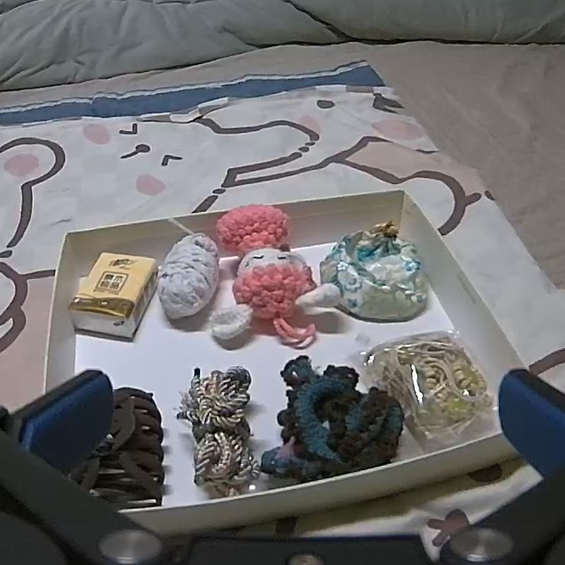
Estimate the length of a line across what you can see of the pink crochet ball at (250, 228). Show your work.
Actual size ≈ 6.2 cm
Edge pixels: (217, 235), (288, 222)
Size in the image = √((288 − 217)² + (235 − 222)²) = 72 px
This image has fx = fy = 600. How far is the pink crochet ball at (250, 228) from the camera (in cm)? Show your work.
Depth = focal length × actual size ÷ size in the image = 600 × 6.2 ÷ 72 = 51.7 cm
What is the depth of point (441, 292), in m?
0.51
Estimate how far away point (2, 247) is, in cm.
53.9
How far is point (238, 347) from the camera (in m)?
0.46
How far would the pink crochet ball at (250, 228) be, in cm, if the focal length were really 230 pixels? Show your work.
Depth = focal length × actual size ÷ size in the image = 230 × 6.2 ÷ 72 = 19.8 cm
